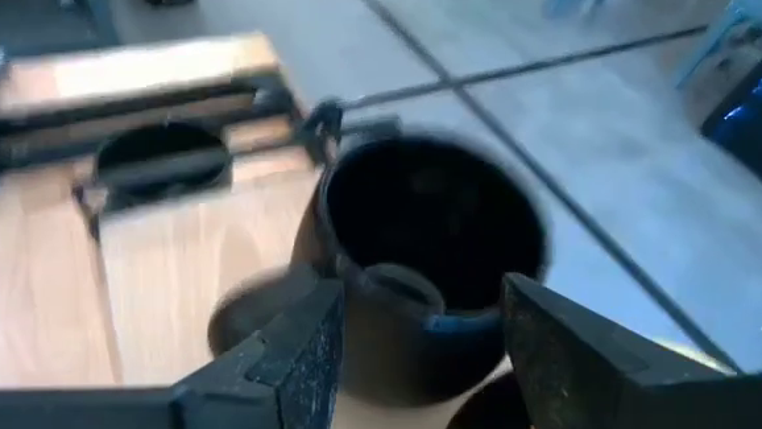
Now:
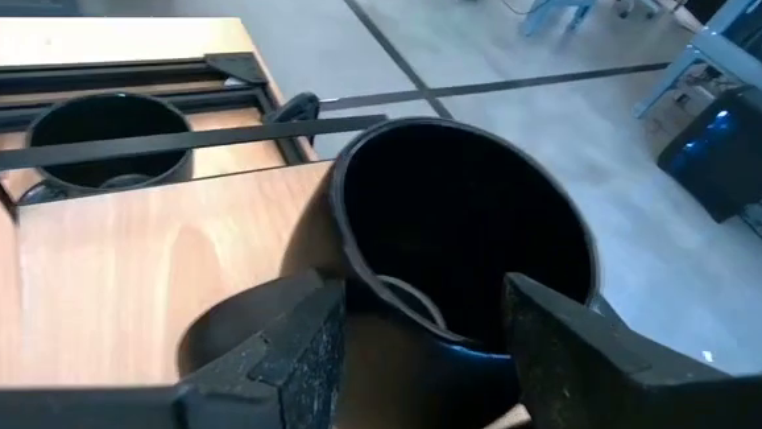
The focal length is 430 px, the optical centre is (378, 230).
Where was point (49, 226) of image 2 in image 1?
[121, 234]
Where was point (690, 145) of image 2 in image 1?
[736, 111]
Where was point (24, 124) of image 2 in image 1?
[90, 150]
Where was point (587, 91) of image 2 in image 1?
[619, 65]
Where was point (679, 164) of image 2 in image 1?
[725, 131]
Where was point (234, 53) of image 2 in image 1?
[260, 68]
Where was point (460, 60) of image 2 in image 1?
[484, 45]
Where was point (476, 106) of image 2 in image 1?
[503, 91]
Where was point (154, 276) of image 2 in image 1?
[209, 269]
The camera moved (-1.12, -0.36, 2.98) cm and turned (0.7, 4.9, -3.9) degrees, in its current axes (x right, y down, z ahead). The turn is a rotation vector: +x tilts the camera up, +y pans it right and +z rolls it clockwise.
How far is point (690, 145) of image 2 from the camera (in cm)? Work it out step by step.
Same point in image 1: (736, 111)
Lens distortion: small
With the camera's turn undone = (736, 111) rotated by (-0.7, -4.9, 3.9) degrees = (683, 146)
Shift in x = 683 - 690 = -7 px, too small to triangulate
Estimated depth ≈ 207.6 cm
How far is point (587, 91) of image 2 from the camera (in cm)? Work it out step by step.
Same point in image 1: (619, 65)
Lens distortion: small
With the camera's turn undone = (619, 65) rotated by (-0.7, -4.9, 3.9) degrees = (582, 93)
Shift in x = 582 - 587 = -5 px, too small to triangulate
Estimated depth ≈ 244.8 cm
